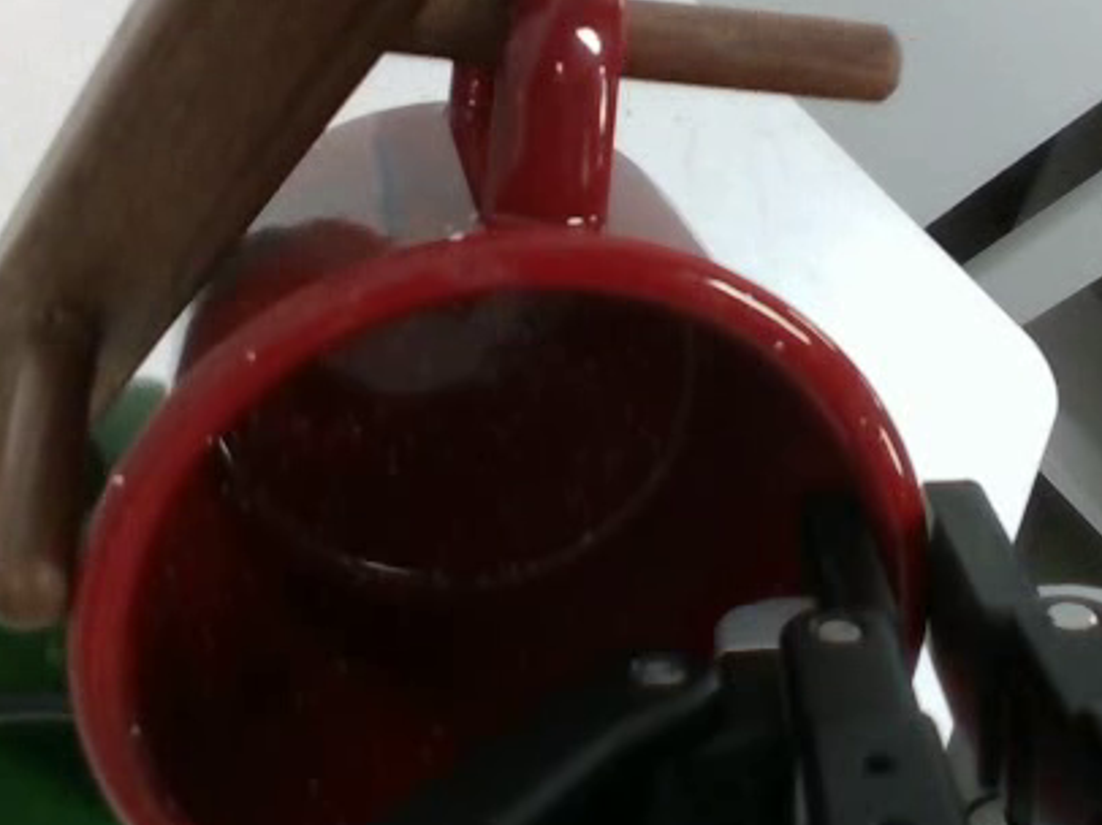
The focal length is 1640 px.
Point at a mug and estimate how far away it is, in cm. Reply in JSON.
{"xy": [454, 470], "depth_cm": 25.5}
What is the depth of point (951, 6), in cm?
109.0
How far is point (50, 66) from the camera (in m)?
0.49
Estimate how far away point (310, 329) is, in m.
0.17
